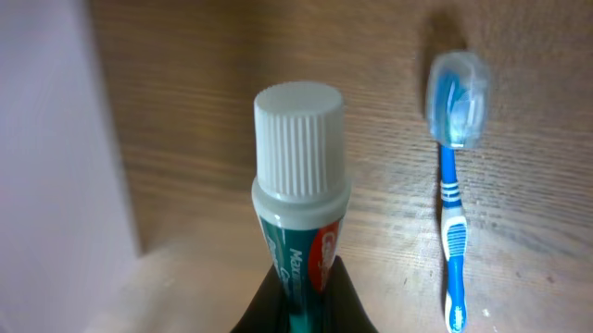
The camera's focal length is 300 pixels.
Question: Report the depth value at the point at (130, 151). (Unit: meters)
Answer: ~0.19 m

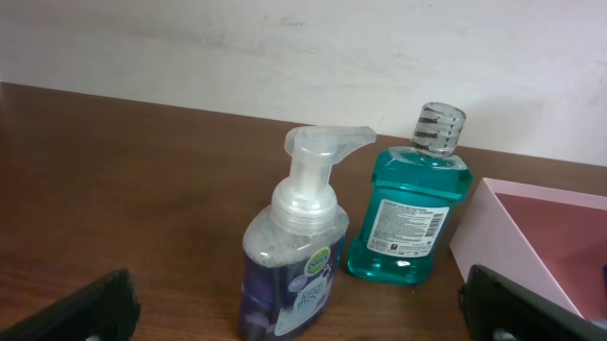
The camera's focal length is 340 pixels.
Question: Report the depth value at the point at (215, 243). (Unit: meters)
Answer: ~0.34 m

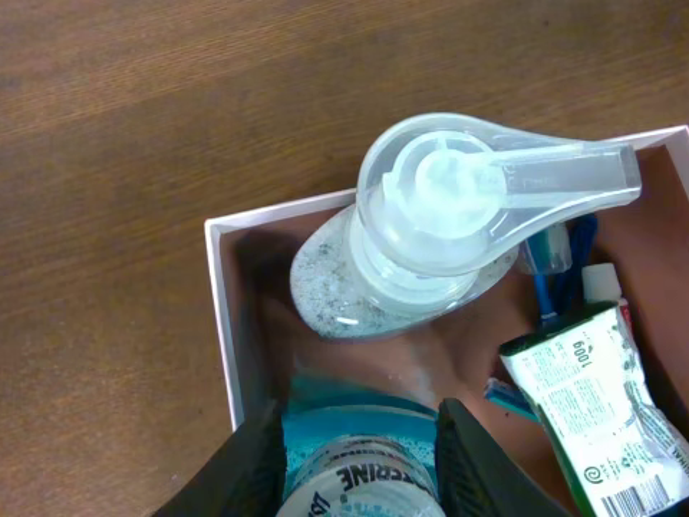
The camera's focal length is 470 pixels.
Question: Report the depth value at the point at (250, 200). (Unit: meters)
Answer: ~0.27 m

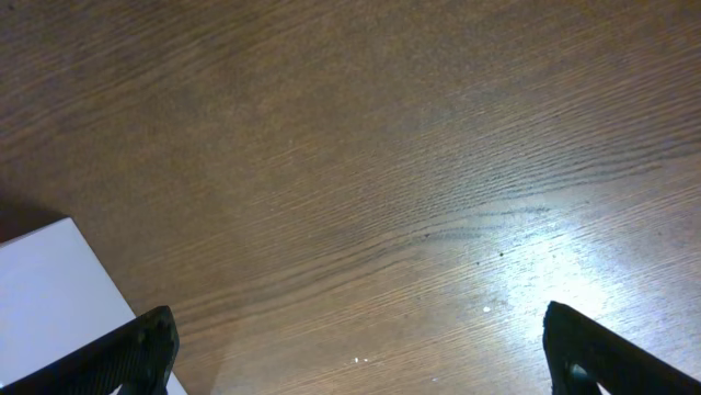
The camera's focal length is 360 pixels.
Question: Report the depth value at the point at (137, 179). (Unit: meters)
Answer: ~0.24 m

